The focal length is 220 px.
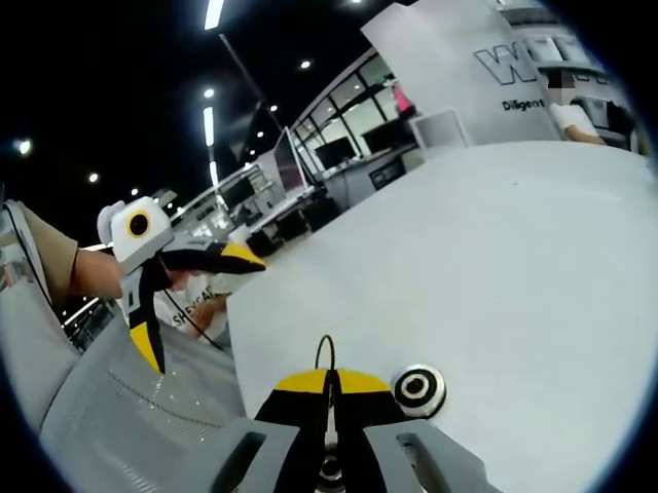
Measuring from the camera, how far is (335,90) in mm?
3031

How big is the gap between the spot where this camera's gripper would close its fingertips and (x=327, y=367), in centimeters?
9.0

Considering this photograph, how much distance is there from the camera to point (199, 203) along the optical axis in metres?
3.840

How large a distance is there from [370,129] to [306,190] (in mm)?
3010

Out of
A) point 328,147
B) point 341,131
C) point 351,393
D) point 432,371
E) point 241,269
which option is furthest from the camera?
point 341,131

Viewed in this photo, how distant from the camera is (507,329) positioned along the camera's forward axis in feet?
0.436

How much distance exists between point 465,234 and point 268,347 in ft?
1.060

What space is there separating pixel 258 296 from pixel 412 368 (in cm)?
36.8

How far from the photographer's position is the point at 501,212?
0.272 metres

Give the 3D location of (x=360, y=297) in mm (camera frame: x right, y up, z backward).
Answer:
(37, -48, -278)

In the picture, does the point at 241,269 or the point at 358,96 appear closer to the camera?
the point at 241,269

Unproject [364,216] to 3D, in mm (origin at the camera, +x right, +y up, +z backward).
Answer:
(86, 118, -563)

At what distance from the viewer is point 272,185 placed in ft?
12.640

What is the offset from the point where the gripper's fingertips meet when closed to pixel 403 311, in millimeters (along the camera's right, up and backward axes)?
(73, 7, -95)

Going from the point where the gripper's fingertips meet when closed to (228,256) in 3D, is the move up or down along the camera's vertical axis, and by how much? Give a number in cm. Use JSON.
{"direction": "up", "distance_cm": 6.6}

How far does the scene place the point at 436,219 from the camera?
360mm

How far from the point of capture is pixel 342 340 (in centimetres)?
22.6

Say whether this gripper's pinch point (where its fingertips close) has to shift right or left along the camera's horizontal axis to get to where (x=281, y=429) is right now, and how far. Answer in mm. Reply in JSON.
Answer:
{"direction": "left", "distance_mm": 19}

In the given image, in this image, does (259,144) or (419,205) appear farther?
(259,144)

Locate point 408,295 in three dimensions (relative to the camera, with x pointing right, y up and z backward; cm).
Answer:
(8.8, -4.0, -23.7)

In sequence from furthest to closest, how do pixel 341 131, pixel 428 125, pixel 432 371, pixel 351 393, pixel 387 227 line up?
pixel 341 131, pixel 428 125, pixel 387 227, pixel 432 371, pixel 351 393

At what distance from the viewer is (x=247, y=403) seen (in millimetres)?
196

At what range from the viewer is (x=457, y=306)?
0.611ft

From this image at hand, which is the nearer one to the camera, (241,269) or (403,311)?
(241,269)

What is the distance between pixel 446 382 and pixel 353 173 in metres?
2.177

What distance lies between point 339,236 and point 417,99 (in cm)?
231.4
